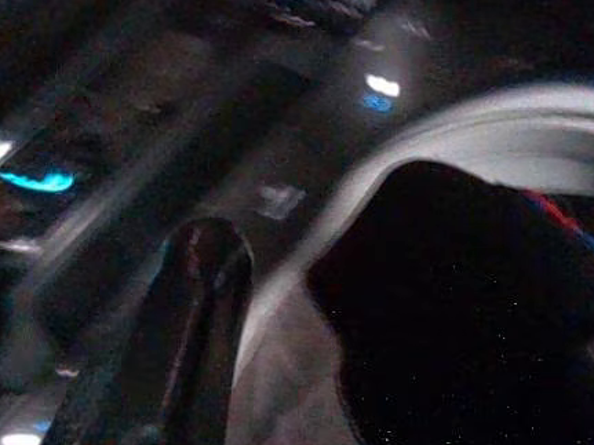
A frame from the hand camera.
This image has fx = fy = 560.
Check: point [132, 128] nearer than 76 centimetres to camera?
Yes.
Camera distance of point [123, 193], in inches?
It's roughly 13.7 inches from the lens.
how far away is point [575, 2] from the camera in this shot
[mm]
337 millimetres, roughly.
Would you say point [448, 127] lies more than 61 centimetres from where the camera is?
No.
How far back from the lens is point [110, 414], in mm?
It's roughly 63 millimetres from the lens.
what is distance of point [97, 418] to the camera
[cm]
Estimated at 6.3 centimetres.
